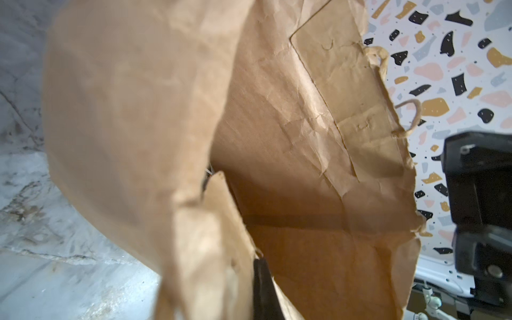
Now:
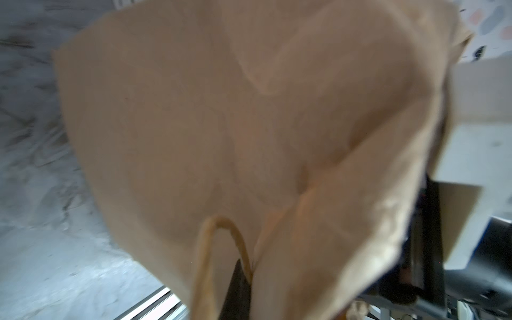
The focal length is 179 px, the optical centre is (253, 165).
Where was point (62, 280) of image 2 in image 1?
[153, 300]
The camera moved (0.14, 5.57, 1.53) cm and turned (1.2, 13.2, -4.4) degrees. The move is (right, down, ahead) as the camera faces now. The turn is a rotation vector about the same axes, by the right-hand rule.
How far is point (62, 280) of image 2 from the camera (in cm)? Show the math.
Match in image 1: (153, 300)
Lens distortion: small, but non-square pixels can throw off triangulation
Estimated depth ≈ 20.8 cm
